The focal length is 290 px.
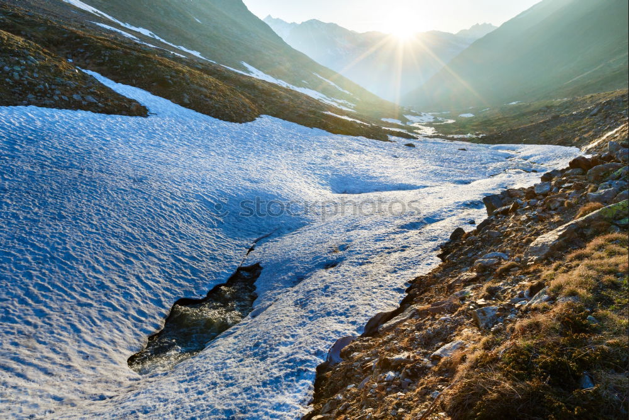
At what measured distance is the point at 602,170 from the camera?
12219mm

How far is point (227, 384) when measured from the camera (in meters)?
8.66

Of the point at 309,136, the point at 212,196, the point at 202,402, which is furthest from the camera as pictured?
the point at 309,136

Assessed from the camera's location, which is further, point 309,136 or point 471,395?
point 309,136

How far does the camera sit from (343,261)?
47.9ft

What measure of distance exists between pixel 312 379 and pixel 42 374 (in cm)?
848

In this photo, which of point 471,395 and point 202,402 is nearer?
point 471,395

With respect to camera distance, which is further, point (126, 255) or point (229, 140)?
point (229, 140)

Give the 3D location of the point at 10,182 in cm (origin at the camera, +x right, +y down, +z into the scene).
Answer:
(-1542, -137, 1475)

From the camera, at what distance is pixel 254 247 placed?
57.5ft

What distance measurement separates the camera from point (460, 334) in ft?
24.1

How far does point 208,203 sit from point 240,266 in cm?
577

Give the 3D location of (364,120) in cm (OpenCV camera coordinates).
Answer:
(1127, -2013, 6556)

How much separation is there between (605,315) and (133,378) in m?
12.7

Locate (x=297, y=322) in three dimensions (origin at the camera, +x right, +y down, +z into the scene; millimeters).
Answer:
(-635, 4108, 10672)

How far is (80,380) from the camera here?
9164mm

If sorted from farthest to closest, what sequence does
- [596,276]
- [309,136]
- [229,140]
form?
[309,136] → [229,140] → [596,276]

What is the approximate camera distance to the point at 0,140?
16516mm

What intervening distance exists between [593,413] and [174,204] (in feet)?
62.0

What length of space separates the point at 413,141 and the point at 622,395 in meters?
48.9

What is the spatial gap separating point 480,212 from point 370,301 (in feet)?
37.1

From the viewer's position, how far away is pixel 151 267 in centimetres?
1386

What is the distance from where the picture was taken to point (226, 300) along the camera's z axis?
13578mm
